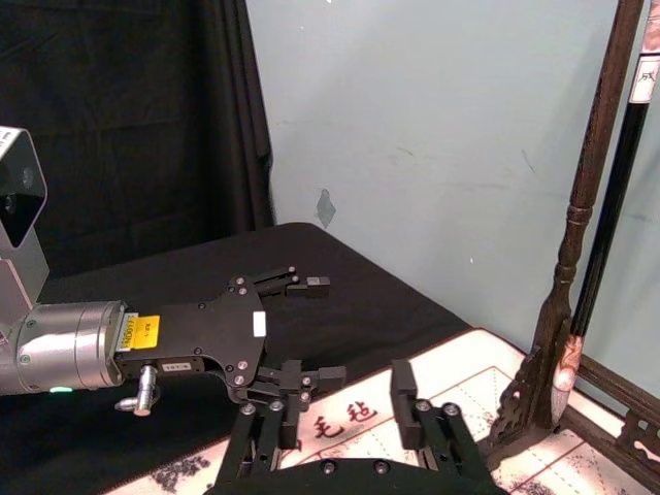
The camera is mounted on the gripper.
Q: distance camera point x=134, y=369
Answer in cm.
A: 24.3 centimeters.
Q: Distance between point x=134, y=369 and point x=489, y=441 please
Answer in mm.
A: 255 millimeters.
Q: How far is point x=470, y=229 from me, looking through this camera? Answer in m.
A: 0.451 meters.
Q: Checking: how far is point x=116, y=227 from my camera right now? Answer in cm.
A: 84.3 centimeters.
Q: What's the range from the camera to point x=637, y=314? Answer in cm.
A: 32.3 centimeters.
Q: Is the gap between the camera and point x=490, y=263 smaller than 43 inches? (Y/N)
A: Y.
